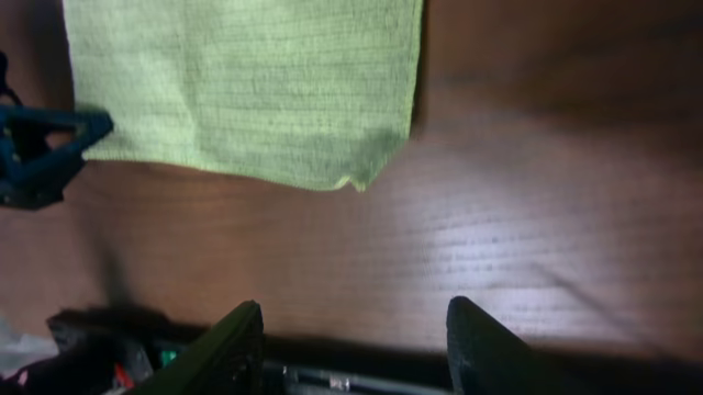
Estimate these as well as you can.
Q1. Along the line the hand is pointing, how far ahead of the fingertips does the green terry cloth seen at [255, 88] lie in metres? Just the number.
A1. 0.139

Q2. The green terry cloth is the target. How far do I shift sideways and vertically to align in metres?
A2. left by 0.054 and up by 0.043

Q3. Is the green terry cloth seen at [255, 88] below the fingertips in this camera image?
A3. no

